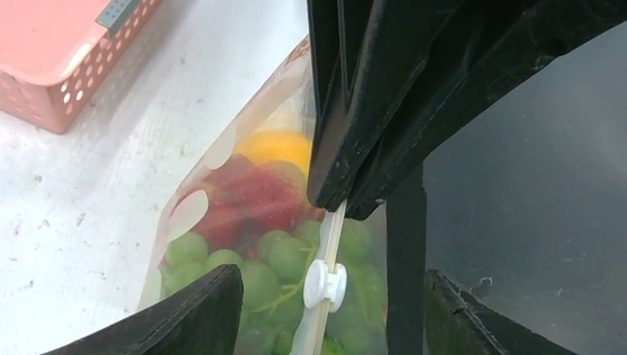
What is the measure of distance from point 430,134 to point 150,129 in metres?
0.342

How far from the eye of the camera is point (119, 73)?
0.443 metres

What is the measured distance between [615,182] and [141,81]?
54.3cm

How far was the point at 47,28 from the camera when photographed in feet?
1.450

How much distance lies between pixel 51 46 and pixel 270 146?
1.067 ft

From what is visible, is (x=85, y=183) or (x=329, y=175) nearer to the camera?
(x=329, y=175)

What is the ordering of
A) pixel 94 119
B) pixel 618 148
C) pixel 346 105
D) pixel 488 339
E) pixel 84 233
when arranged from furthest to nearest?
1. pixel 618 148
2. pixel 94 119
3. pixel 84 233
4. pixel 346 105
5. pixel 488 339

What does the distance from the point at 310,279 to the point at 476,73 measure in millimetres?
80

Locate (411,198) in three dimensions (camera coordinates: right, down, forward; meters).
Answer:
(0.096, 0.021, 0.469)

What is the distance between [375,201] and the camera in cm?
15.4

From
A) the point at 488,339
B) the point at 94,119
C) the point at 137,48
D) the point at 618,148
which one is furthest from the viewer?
the point at 618,148

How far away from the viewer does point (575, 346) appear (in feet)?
1.492

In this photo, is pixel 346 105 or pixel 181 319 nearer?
pixel 181 319

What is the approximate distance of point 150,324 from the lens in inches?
3.77

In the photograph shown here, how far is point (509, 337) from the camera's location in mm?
86

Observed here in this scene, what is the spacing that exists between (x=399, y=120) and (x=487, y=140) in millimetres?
433

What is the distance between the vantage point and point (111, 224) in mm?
386

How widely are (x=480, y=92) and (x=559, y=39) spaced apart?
0.070 feet

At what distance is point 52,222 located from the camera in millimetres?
374

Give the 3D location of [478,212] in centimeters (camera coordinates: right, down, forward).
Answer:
(17.0, 3.6, 48.9)

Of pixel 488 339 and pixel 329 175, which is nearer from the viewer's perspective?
pixel 488 339

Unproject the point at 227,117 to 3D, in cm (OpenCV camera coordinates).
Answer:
(-7.7, -5.4, 45.5)

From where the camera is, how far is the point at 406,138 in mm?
135
